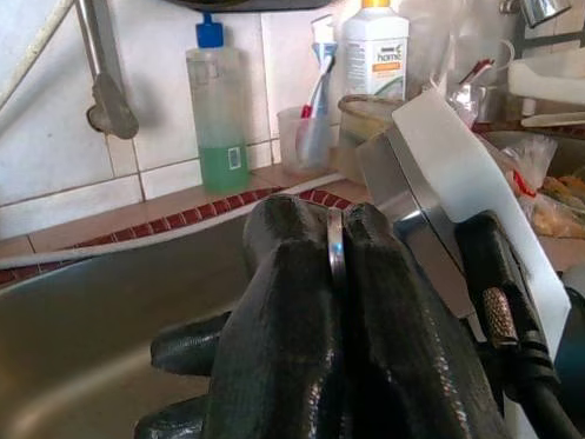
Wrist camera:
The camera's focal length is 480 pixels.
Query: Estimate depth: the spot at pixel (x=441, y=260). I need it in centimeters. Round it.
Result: roughly 12 cm
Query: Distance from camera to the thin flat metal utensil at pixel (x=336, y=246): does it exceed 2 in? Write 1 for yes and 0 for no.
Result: 1
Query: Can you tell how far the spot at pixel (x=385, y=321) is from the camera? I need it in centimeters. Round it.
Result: roughly 6 cm
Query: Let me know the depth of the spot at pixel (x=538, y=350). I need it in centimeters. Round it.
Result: roughly 9 cm
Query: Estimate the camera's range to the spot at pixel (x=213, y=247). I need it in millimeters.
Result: roughly 552 mm
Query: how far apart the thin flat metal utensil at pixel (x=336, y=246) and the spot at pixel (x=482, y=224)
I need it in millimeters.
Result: roughly 40 mm
